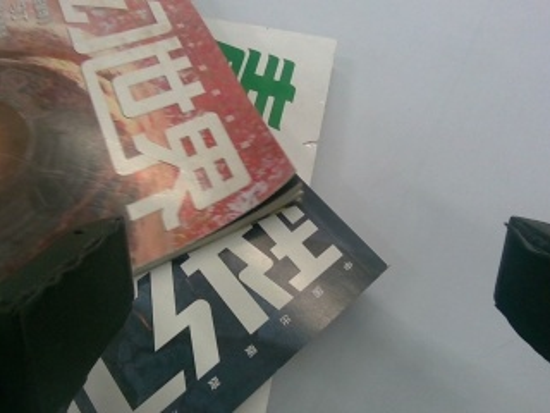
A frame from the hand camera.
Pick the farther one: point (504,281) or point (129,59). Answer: point (129,59)
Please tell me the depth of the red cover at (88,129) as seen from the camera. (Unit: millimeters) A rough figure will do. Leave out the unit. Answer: 120
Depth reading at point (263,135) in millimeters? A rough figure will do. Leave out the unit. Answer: 140
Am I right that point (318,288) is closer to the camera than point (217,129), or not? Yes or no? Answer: Yes.
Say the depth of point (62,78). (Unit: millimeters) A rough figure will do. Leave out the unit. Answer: 126
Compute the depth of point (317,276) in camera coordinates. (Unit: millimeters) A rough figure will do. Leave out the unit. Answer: 119
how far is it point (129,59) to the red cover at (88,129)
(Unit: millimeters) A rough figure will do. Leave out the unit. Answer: 45
